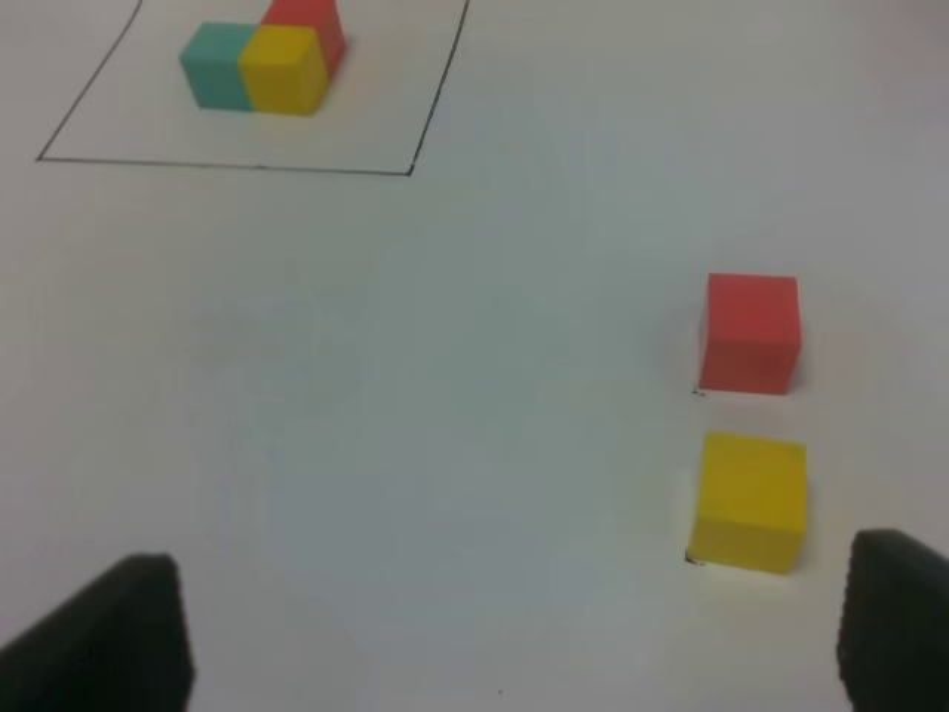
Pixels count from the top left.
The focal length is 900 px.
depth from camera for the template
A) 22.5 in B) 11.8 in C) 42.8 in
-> A
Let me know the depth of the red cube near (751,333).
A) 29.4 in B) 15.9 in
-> B
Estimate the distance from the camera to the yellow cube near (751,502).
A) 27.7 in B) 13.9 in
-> B
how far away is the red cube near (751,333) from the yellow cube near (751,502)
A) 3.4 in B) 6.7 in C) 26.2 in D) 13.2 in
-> A
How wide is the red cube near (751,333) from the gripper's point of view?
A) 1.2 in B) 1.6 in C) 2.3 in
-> B
